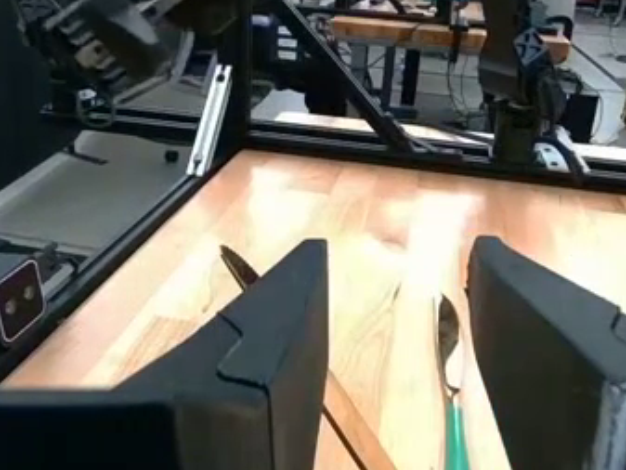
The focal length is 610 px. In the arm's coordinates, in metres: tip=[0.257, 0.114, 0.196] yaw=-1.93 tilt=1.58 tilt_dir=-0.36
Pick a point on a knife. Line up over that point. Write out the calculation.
Knife: at (450, 398)
Where the gripper would land: below the image
Error right in the image ≈ 0.074 m
Error up in the image ≈ 0.217 m
Image right, in the arm's axes = (cos(yaw), sin(yaw)) = (cos(-1.93), sin(-1.93)) = (-0.352, -0.936)
Image up, in the arm's axes = (-sin(yaw), cos(yaw)) = (0.936, -0.352)
Move = error right * image right + error up * image up = 0.074 * (-0.352, -0.936) + 0.217 * (0.936, -0.352) = (0.177, -0.146) m
Target = tip + move = (0.257, 0.114) + (0.177, -0.146) = (0.434, -0.032) m
Length of the move = sqrt(0.177^2 + (-0.146)^2) = 0.229 m
Lined up before the move (within 0.02 m)? 0.229 >= 0.02, so no
